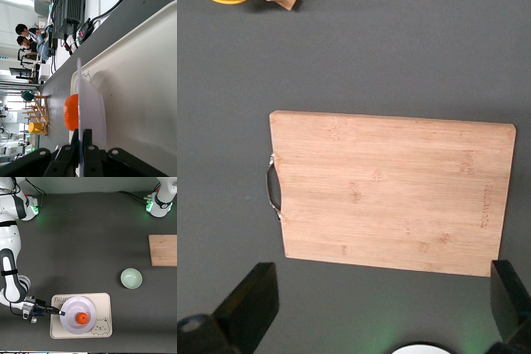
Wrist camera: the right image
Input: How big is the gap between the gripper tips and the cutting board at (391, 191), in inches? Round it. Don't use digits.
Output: Fourteen inches
